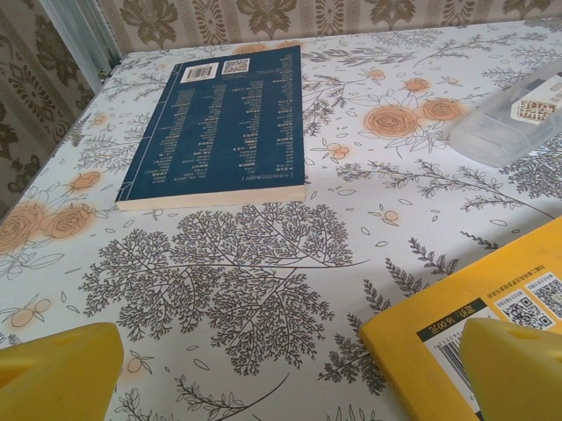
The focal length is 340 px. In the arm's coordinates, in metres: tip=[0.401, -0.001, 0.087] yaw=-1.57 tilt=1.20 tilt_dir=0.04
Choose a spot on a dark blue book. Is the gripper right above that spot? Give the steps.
Dark blue book: pixel (219, 122)
Going straight down, the gripper lands at: (306, 402)
Gap right in the image ~ -0.057 m
Gap up in the image ~ 0.192 m
Image right, in the arm's axes = (cos(yaw), sin(yaw)) = (cos(-1.57), sin(-1.57)) = (0.001, -1.000)
Image up, in the arm's axes = (-sin(yaw), cos(yaw)) = (1.000, 0.001)
Move = gap right * image right + gap up * image up = -0.057 * (0.001, -1.000) + 0.192 * (1.000, 0.001) = (0.192, 0.057) m
Target = tip + move = (0.401, -0.001) + (0.192, 0.057) = (0.593, 0.056) m
Length of the move = sqrt(0.192**2 + 0.057**2) = 0.200 m
Lined up (within 0.02 m)? 0.200 >= 0.02, so no
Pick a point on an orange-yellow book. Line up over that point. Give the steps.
Orange-yellow book: pixel (465, 303)
Going straight down, the gripper lands at: (306, 402)
Gap right in the image ~ 0.072 m
Gap up in the image ~ 0.033 m
Image right, in the arm's axes = (cos(yaw), sin(yaw)) = (cos(-1.57), sin(-1.57)) = (0.001, -1.000)
Image up, in the arm's axes = (-sin(yaw), cos(yaw)) = (1.000, 0.001)
Move = gap right * image right + gap up * image up = 0.072 * (0.001, -1.000) + 0.033 * (1.000, 0.001) = (0.033, -0.072) m
Target = tip + move = (0.401, -0.001) + (0.033, -0.072) = (0.434, -0.073) m
Length of the move = sqrt(0.033**2 + (-0.072)**2) = 0.079 m
Lined up before moving (within 0.02 m)? 0.079 >= 0.02, so no
